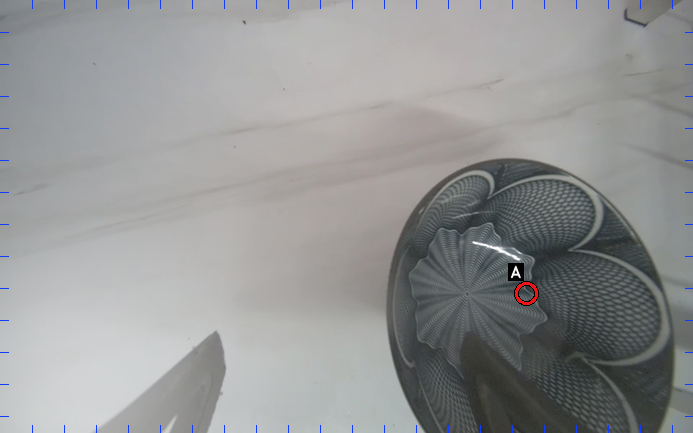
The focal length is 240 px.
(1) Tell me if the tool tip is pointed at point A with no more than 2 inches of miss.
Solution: No.
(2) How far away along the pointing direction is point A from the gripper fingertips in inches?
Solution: About 1.3 inches.
